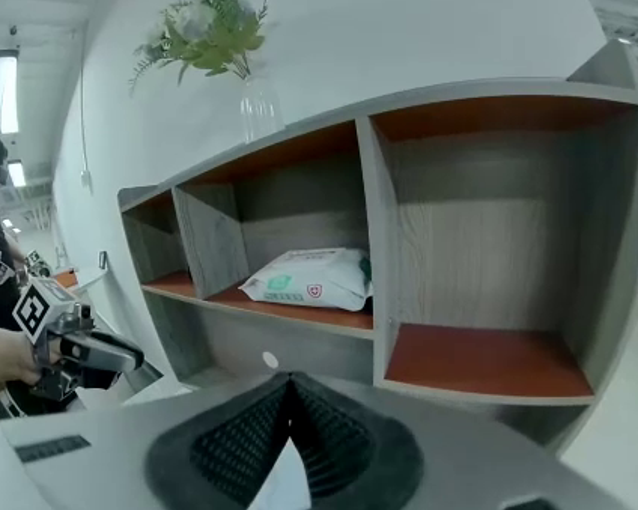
From where this photo was taken, how far away is the spot at pixel [367, 196]? Tell me briefly.
Answer: About 19.8cm from the camera.
What depth does the camera see the spot at pixel [399, 133] at? Answer in a sentence.
Answer: The spot at pixel [399, 133] sits about 24.3cm away.
What's the depth of the spot at pixel [274, 315] in this frame? Answer in a sentence.
Answer: I'd estimate 29.7cm.
How far away does the spot at pixel [214, 119] sit from the point where this was shot? Tell me briefly.
Answer: About 41.1cm from the camera.
Which is closer to the camera if you compare the spot at pixel [291, 236] and the spot at pixel [494, 265]? Answer in a sentence.
Answer: The nearer one is the spot at pixel [494, 265].
Give me the depth of the spot at pixel [215, 349]. Tell me briefly.
Answer: 65.8cm from the camera.
